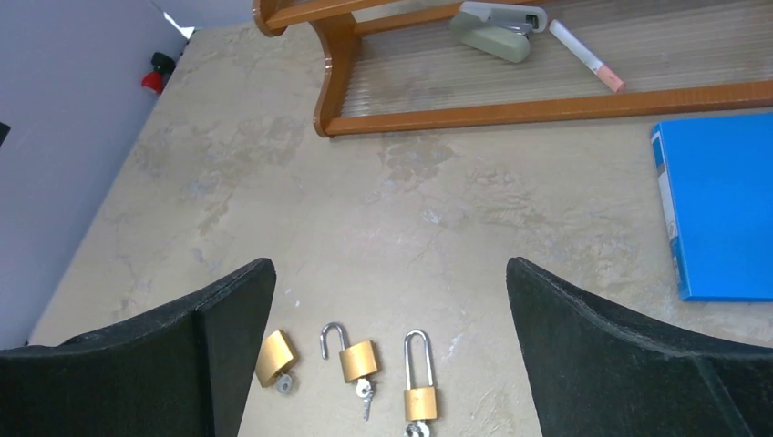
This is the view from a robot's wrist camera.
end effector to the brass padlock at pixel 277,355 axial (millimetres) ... 74
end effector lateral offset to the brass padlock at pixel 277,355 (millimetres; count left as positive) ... +124
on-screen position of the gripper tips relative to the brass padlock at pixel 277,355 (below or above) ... above
